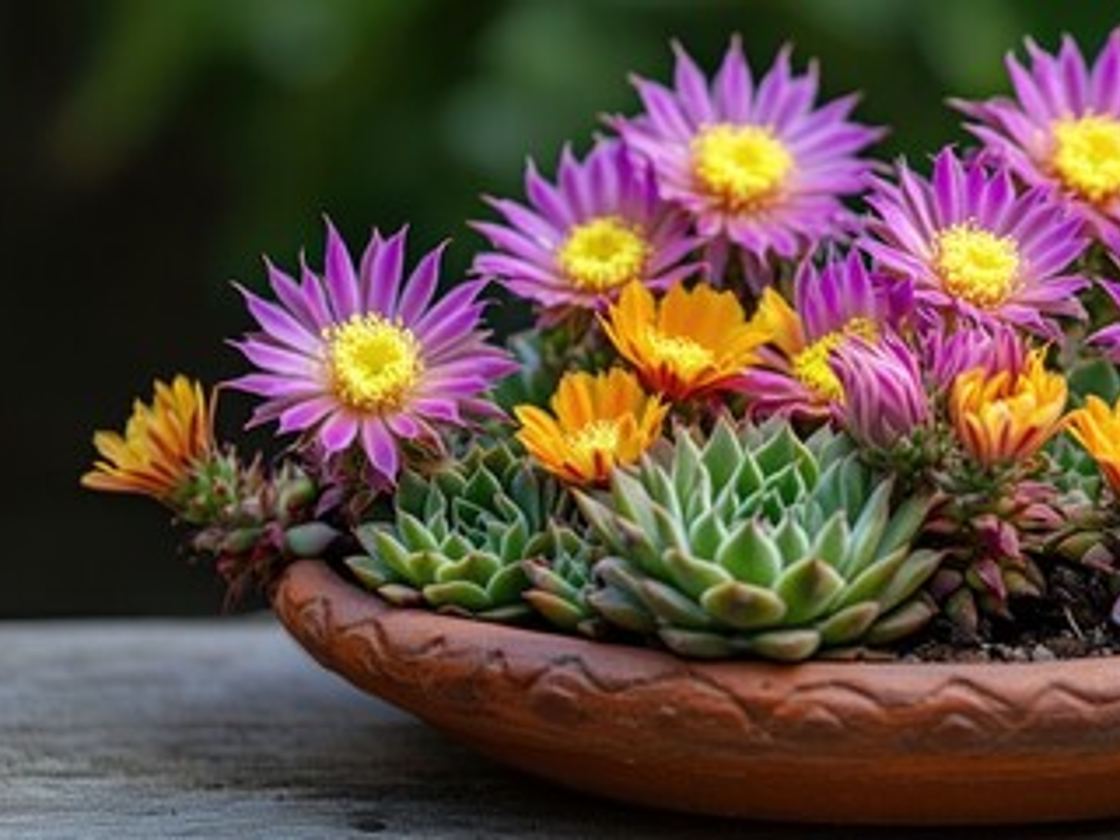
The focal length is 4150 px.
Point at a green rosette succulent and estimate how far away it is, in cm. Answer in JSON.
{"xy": [757, 547], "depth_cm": 78.5}
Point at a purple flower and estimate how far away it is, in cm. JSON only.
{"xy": [1107, 134], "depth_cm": 90.4}
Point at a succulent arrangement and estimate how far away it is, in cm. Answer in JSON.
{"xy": [939, 397], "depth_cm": 82.2}
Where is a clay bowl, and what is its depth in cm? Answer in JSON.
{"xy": [904, 712], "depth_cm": 78.8}
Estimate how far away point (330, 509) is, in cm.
87.3
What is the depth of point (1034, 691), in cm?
78.9
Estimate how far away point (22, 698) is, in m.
0.961
